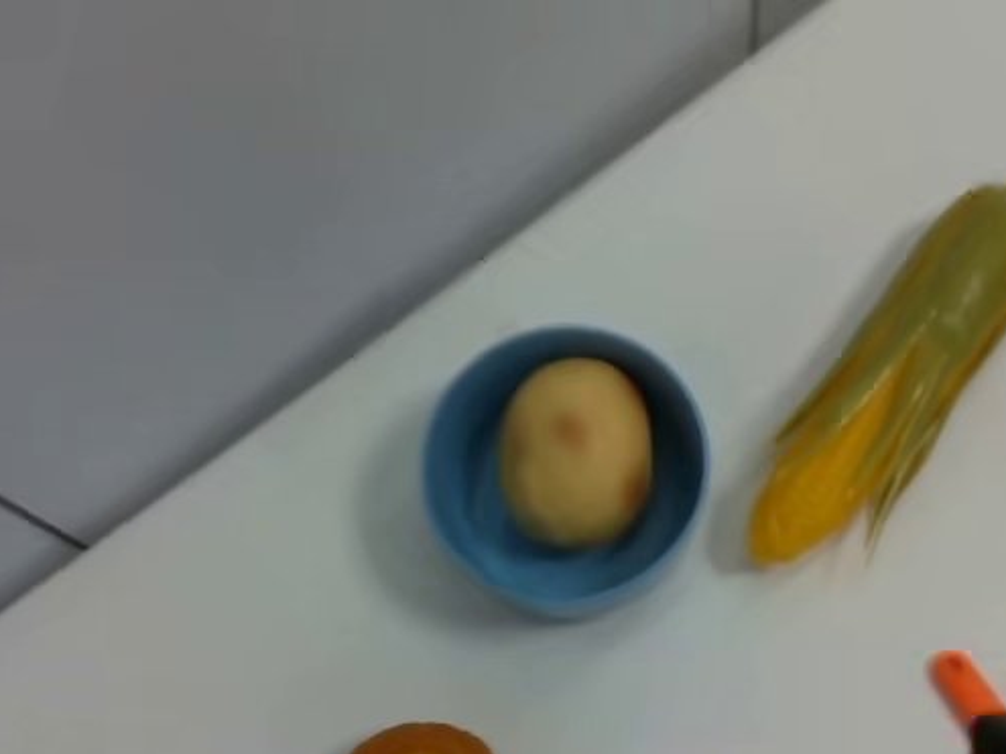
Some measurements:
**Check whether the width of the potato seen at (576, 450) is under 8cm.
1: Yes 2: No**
1

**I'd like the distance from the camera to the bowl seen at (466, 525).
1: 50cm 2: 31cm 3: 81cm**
1

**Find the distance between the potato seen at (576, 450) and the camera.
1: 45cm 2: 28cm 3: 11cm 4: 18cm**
1

